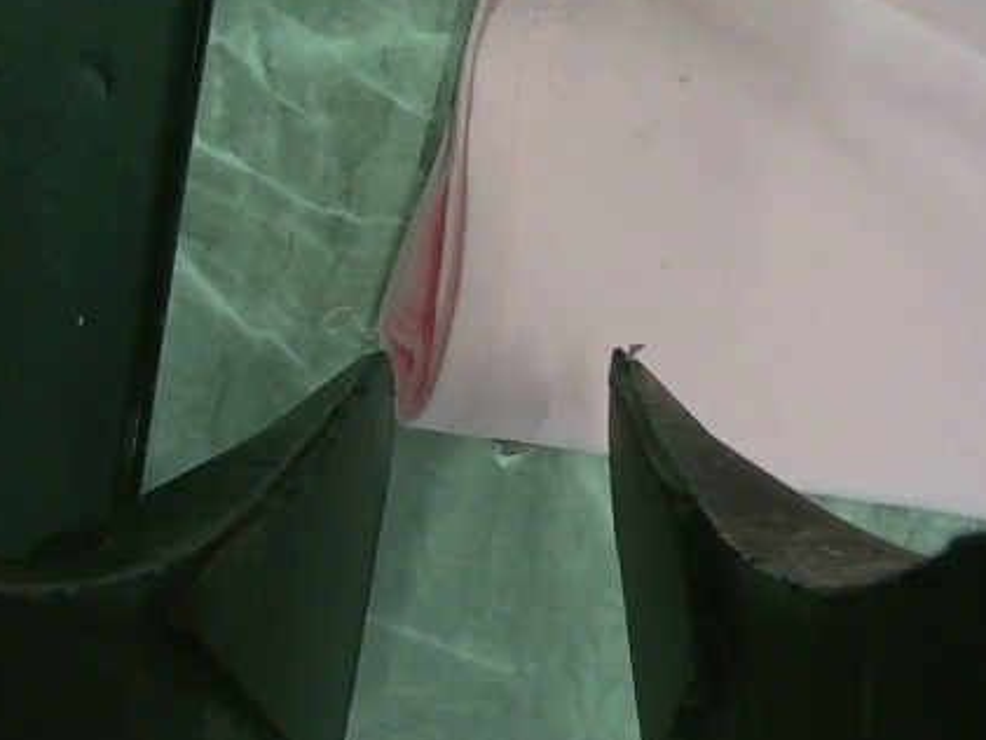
> Are my finger tips less than 270 mm off from the pink cloth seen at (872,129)?
Yes
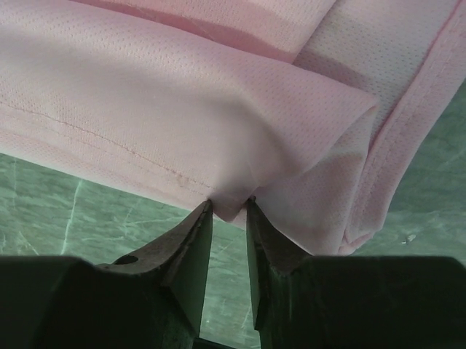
> Are my finger tips less than 33 mm off from the pink cloth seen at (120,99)?
No
